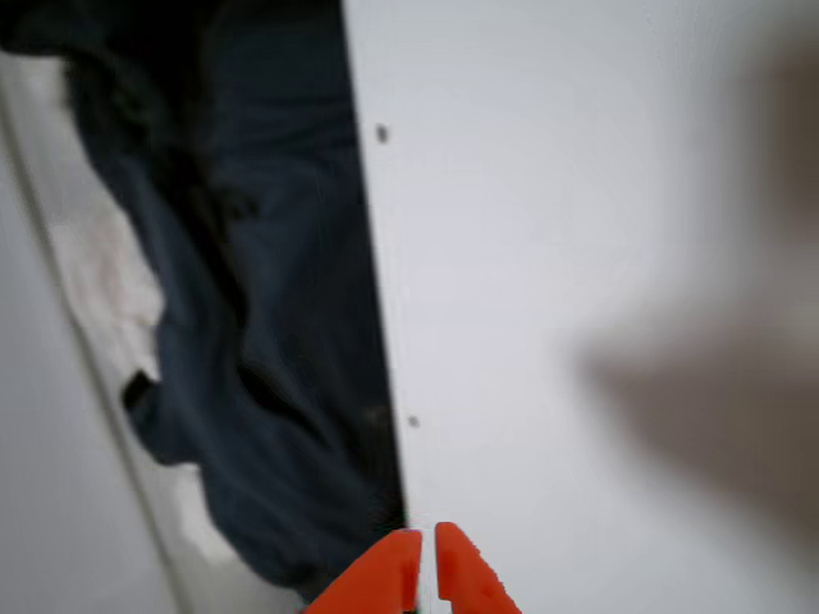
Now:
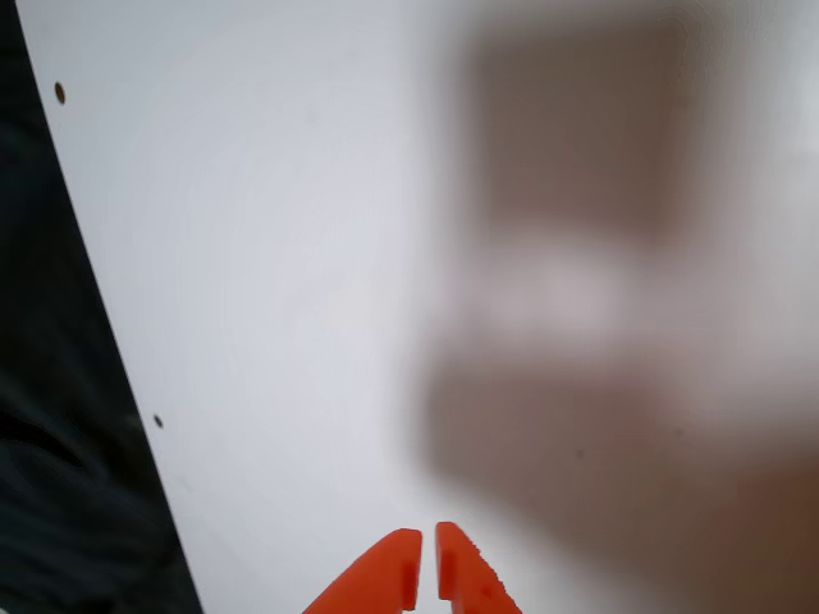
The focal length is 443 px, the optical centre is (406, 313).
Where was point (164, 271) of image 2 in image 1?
[450, 291]
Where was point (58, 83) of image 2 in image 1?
[381, 127]
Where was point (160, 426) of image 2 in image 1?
[415, 426]
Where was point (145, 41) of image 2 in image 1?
[474, 87]
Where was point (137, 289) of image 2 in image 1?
[419, 305]
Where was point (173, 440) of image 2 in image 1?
[425, 442]
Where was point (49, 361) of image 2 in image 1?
[318, 355]
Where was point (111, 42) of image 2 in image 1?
[440, 90]
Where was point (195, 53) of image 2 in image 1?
[526, 94]
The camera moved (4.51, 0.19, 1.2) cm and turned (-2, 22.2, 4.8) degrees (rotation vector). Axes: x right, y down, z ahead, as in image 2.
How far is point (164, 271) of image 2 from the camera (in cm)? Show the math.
Match in image 1: (450, 291)
Lens distortion: small
Corrected for the turn = (450, 291) rotated by (2, -22.2, -4.8) degrees = (272, 278)
Disparity in x = 272 - 164 = 108 px
Pixels from centre = 272 - 406 = -134 px
Depth = (focal length * move right - pixels from centre * move ahead) / disparity = (443 * 4.51 - (-134) * 1.2) / 108 = (1997.93 - (-160.8)) / 108 = 2158.73 / 108 = 20.0 cm
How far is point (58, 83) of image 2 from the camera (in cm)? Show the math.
Match in image 1: (381, 127)
Lens distortion: small
Corrected for the turn = (381, 127) rotated by (2, -22.2, -4.8) degrees = (174, 97)
Disparity in x = 174 - 58 = 116 px
Pixels from centre = 174 - 406 = -232 px
Depth = (focal length * move right - pixels from centre * move ahead) / disparity = (443 * 4.51 - (-232) * 1.2) / 116 = (1997.93 - (-278.4)) / 116 = 2276.33 / 116 = 19.6 cm
